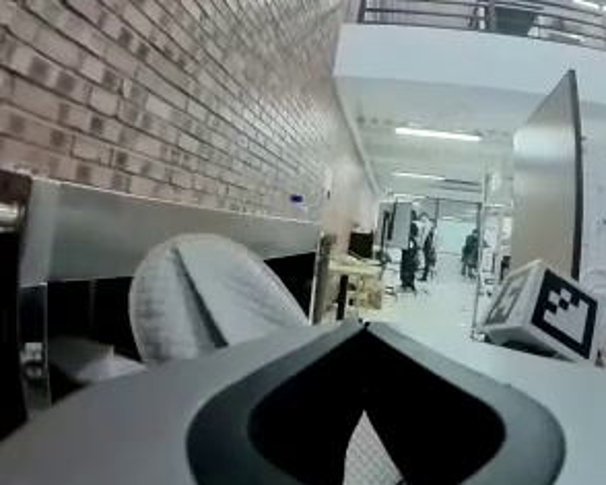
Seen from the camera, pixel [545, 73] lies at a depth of 2.01 meters.
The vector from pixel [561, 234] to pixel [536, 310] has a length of 1.21 meters.
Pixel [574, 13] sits 1.96 meters from the camera.
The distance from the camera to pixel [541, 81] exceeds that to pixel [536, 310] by 1.86 meters.
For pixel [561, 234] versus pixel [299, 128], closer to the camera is pixel [561, 234].
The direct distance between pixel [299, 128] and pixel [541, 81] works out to 2.26 meters.
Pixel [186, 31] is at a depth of 0.88 meters.
